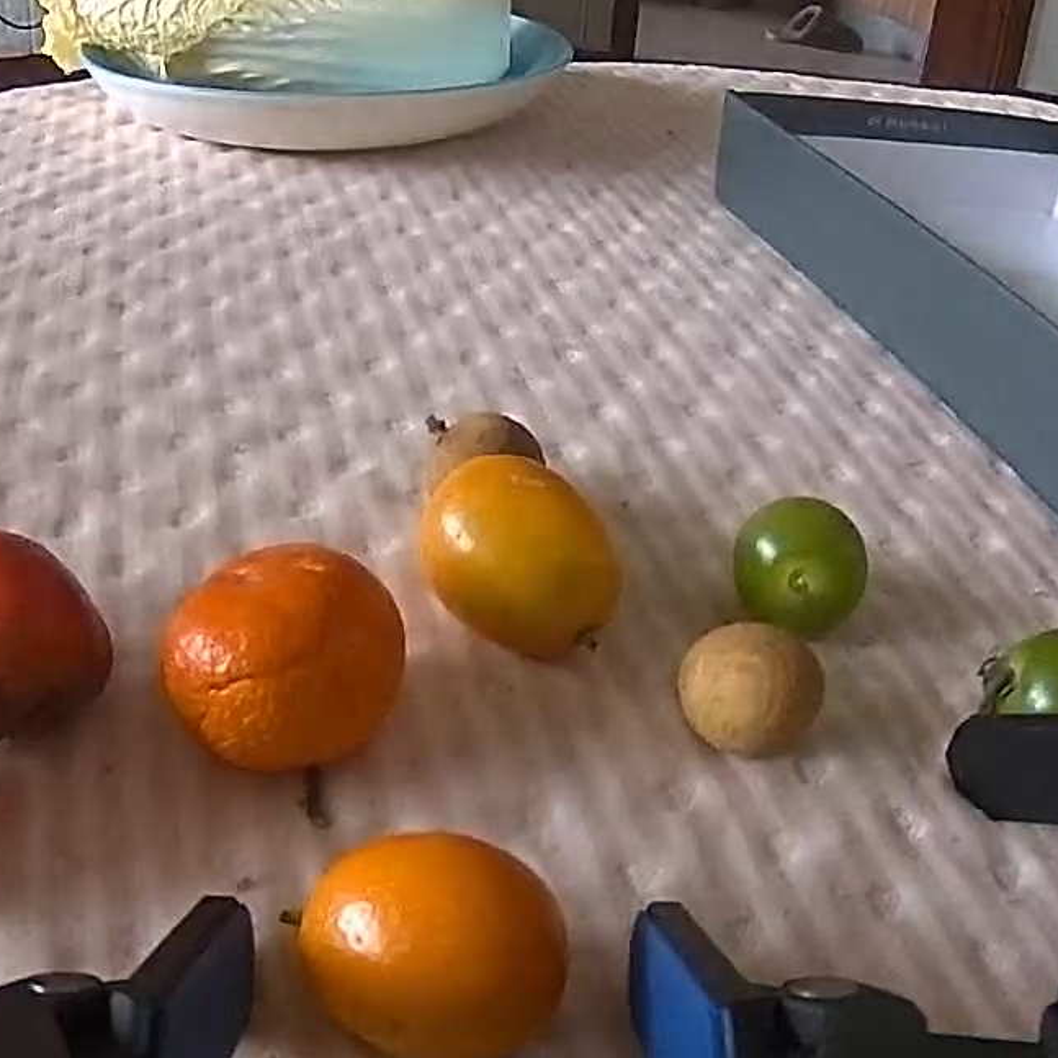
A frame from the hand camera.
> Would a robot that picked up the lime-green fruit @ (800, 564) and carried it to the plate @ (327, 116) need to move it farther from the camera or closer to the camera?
farther
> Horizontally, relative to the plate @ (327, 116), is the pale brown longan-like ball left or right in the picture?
right
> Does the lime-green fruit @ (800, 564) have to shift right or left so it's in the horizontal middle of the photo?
left
